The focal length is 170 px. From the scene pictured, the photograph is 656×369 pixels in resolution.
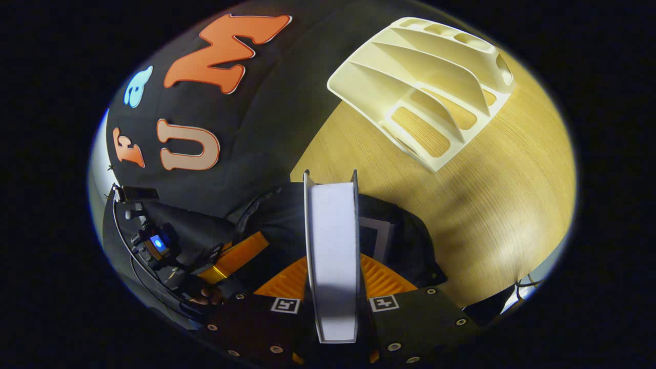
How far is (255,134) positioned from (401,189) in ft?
1.803

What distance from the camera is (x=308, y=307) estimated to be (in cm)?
6.8

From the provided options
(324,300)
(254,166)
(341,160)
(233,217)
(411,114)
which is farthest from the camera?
(233,217)

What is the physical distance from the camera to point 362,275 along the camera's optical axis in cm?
10.2

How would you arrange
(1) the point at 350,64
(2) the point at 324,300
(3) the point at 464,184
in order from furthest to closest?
(1) the point at 350,64 → (3) the point at 464,184 → (2) the point at 324,300

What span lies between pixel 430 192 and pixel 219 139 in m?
0.680

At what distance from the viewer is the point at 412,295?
61mm

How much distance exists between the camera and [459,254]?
178mm

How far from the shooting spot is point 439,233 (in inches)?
8.69

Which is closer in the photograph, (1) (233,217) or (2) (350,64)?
(2) (350,64)

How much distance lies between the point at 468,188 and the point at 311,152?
605 mm

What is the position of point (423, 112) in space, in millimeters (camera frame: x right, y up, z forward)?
(202, 186, 275)

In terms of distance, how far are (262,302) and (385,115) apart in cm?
43.6

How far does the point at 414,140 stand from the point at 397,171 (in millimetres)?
82

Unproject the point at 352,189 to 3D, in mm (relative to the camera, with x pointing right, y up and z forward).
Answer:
(16, 0, 112)

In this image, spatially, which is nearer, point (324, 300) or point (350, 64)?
point (324, 300)

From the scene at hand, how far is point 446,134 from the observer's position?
230 mm

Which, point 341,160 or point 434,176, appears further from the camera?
point 341,160

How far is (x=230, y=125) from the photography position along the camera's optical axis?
1.534 ft

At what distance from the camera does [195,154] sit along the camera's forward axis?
49.4cm

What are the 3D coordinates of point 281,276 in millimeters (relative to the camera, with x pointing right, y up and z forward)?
(-35, -73, 101)

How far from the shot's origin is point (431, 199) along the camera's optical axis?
0.248m

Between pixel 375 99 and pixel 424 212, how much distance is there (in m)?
0.298
